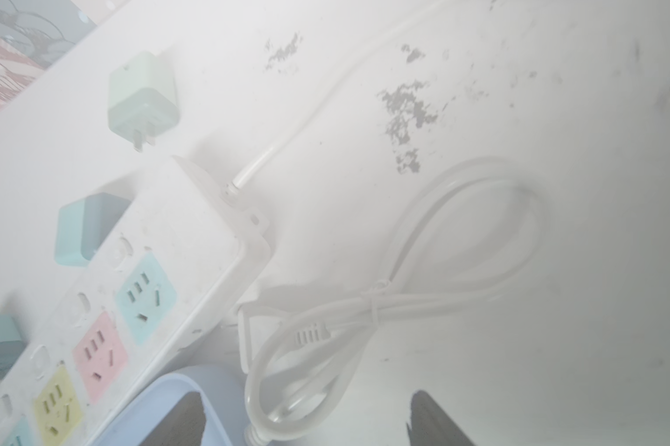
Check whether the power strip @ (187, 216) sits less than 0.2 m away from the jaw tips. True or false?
true

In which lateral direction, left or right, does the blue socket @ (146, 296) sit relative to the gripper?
left

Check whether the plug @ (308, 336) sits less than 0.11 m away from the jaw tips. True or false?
true

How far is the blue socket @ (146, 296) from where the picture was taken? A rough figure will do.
~0.16 m

